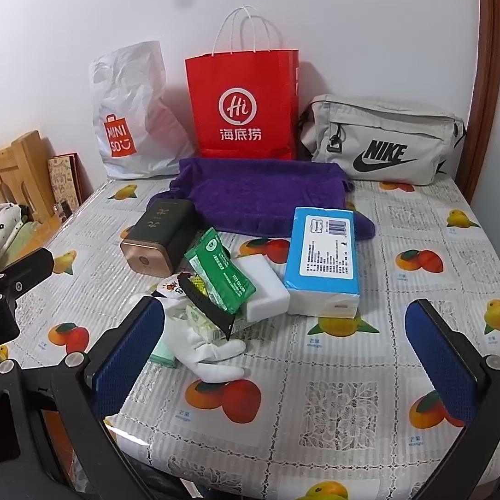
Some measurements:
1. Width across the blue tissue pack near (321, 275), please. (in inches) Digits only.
3.4
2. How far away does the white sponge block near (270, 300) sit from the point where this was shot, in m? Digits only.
0.292
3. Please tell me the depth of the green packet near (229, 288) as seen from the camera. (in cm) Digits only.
30.2
